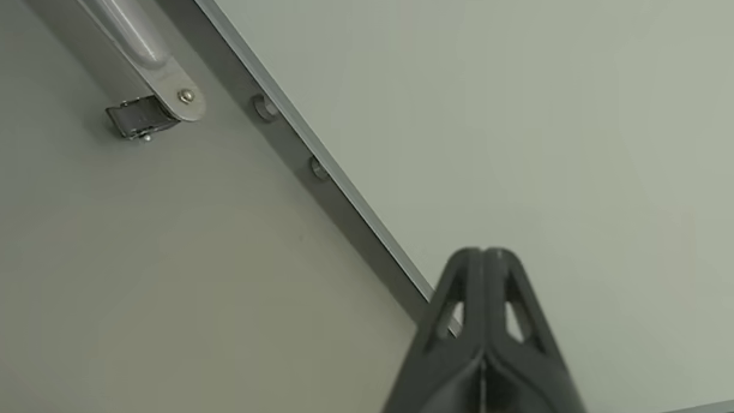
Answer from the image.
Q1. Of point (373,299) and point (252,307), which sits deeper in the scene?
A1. Point (373,299) is more distant.

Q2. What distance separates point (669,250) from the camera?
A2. Maybe 65.3 centimeters.

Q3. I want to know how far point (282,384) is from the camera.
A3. Somewhere near 66.2 centimeters.

